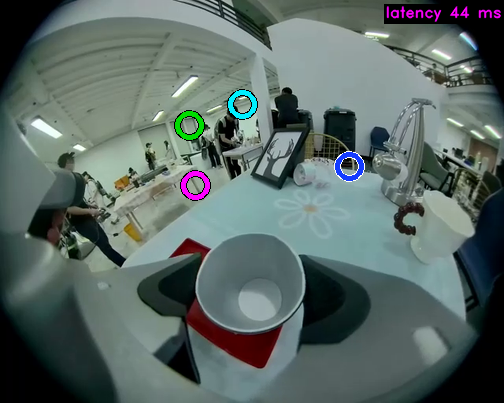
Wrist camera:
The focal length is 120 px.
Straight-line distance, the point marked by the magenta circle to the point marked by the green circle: 464 cm.
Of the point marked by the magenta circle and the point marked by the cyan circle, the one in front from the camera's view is the point marked by the magenta circle.
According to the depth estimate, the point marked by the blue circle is 177 cm from the camera.
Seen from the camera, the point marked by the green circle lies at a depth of 478 cm.
